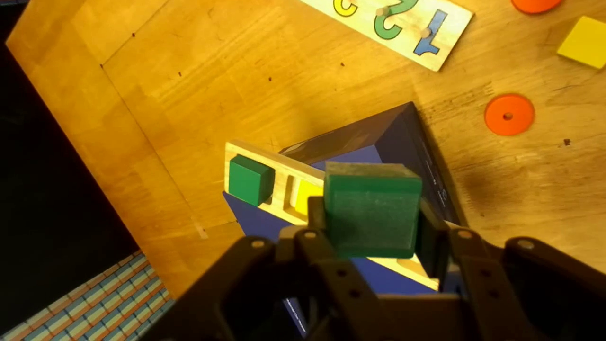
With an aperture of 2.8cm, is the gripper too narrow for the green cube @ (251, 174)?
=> Yep.
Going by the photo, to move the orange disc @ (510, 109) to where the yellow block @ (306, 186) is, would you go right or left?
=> left
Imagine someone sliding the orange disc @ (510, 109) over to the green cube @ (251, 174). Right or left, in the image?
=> left
